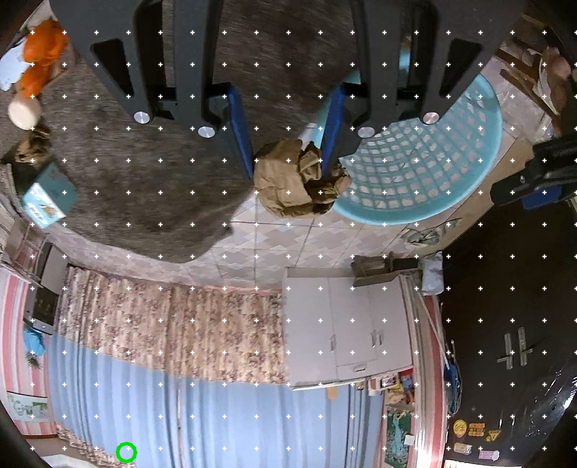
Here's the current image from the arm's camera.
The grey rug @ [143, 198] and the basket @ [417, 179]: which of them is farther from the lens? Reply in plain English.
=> The basket lies farther out.
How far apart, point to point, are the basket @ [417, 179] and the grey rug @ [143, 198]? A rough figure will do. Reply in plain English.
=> They're about 40cm apart.
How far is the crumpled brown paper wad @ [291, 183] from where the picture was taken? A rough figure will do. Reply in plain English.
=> That's 11cm.
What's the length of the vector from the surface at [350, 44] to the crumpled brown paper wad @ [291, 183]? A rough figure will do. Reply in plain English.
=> Roughly 12cm in a straight line.
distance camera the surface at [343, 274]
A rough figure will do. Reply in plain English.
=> It's 171cm away.
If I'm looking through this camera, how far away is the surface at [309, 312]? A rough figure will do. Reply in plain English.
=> The camera is 154cm from the surface at [309, 312].
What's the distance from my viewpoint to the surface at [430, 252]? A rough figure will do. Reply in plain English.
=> It's about 160cm away.
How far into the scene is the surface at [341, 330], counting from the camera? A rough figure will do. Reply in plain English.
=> I'd say 147cm.
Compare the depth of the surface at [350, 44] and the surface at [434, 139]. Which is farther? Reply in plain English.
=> The surface at [434, 139] is more distant.
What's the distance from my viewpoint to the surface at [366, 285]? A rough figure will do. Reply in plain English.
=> About 166cm.
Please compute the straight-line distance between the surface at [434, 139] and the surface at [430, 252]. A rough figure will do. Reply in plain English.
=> I get 166cm.
